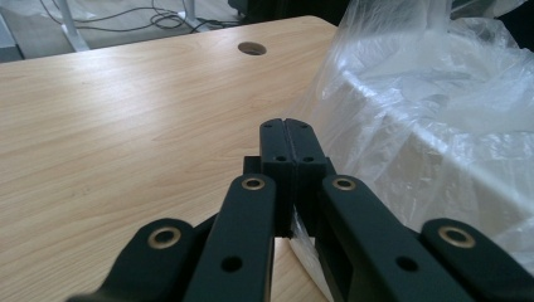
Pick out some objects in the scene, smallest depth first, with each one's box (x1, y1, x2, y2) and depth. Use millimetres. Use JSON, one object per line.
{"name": "black cable", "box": [190, 18, 241, 34], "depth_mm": 1919}
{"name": "black cable", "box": [39, 0, 183, 33], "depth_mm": 1938}

